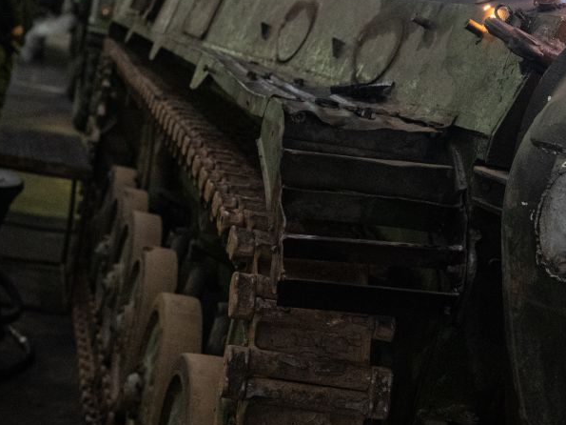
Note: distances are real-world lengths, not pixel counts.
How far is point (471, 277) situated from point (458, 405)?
394 mm

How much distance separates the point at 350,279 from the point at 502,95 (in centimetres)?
57

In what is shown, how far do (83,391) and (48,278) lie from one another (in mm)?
2279

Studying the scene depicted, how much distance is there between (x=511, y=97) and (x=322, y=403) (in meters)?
0.82

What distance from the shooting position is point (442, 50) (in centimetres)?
346

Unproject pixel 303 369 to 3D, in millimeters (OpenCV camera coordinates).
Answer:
(50, 359, 3071)

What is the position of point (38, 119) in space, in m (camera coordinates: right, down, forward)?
(-2.62, -1.01, 14.27)

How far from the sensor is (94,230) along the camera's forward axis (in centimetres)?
751

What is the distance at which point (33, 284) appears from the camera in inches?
308

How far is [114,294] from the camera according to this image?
5.97 metres

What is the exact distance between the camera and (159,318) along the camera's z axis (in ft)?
14.7

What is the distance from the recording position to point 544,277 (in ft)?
8.40

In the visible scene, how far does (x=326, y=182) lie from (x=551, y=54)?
58 cm

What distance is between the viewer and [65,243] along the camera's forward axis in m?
8.08

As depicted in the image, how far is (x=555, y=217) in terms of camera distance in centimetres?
244

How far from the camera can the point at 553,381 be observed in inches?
103

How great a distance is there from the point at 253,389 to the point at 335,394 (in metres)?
0.19

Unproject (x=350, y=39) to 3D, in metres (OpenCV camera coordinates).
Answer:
(0.21, -0.53, 4.04)

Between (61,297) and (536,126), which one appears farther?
(61,297)
